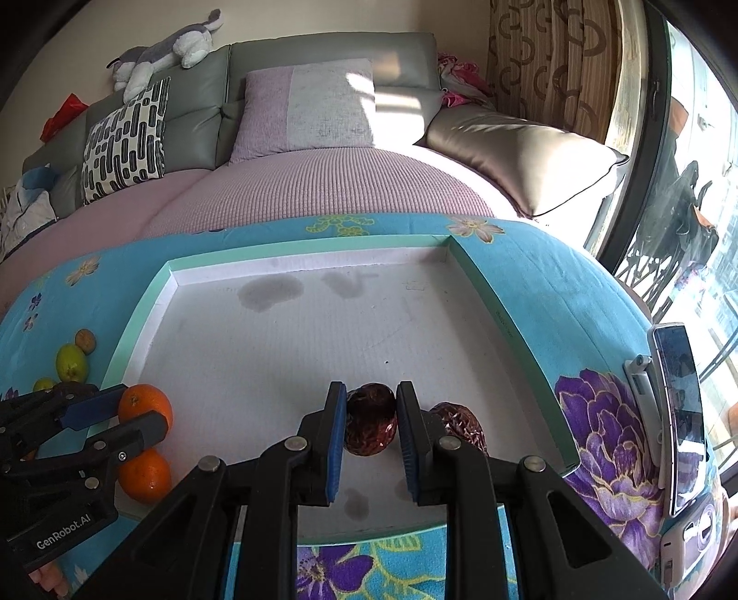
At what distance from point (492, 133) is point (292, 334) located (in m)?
0.65

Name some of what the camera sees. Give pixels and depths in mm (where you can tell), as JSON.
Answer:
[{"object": "dark red dried date", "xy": [370, 425], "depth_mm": 115}, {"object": "phone", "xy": [683, 416]}]

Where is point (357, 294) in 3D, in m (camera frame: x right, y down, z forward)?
(-0.009, -0.020, 0.241)

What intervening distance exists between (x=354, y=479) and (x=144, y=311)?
0.22 metres

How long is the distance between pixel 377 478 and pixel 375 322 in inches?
4.62

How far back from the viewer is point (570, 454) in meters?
0.12

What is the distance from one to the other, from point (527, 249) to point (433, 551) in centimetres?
33.5

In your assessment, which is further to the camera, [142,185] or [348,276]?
[142,185]

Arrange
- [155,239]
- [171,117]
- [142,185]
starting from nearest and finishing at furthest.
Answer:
[155,239], [142,185], [171,117]

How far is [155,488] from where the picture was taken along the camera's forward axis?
3.87 inches

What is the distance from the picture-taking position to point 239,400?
16.5 cm

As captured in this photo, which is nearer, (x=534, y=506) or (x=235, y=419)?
(x=534, y=506)

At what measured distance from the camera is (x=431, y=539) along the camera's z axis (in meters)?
0.11

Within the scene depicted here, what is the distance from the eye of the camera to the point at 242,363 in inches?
7.36

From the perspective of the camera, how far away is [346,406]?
11.5cm

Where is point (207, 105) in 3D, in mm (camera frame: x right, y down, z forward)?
(-572, -756, 675)

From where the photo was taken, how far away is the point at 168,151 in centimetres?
64.5

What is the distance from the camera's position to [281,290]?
0.24m
